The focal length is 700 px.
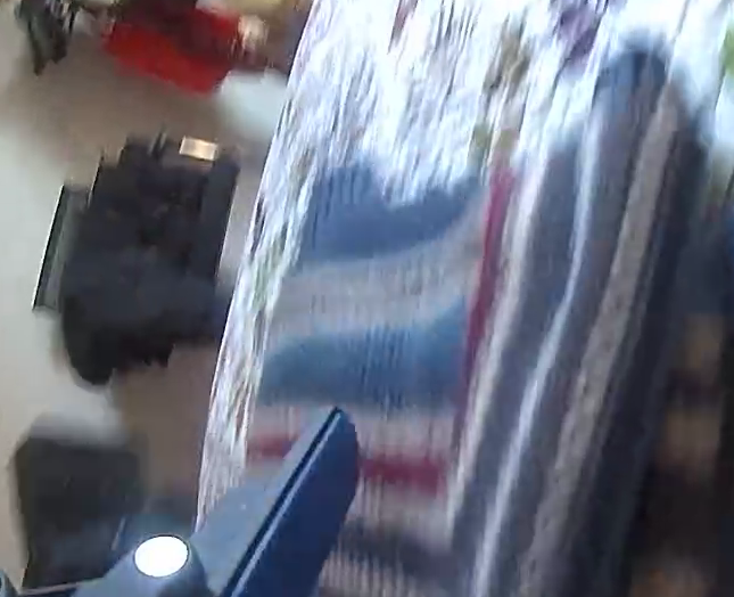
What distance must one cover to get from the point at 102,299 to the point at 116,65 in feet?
3.027

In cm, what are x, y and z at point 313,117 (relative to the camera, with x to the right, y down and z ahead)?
(-5.9, -18.0, 69.6)

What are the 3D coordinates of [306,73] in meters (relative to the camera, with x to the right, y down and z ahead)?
(-0.082, -0.266, 0.818)

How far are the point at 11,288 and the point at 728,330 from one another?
2490mm

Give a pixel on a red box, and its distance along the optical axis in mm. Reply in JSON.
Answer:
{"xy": [165, 41], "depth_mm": 2204}

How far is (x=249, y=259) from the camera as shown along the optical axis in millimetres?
789

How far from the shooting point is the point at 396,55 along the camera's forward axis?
50.3 cm

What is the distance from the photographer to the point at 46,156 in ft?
7.448

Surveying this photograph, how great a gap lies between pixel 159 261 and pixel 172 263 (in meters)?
0.047

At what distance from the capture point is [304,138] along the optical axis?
2.303 feet

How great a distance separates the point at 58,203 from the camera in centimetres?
227.1

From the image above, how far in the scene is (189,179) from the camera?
2002 millimetres

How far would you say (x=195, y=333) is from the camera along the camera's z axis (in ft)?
6.085

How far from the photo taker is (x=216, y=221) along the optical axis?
1.987 m
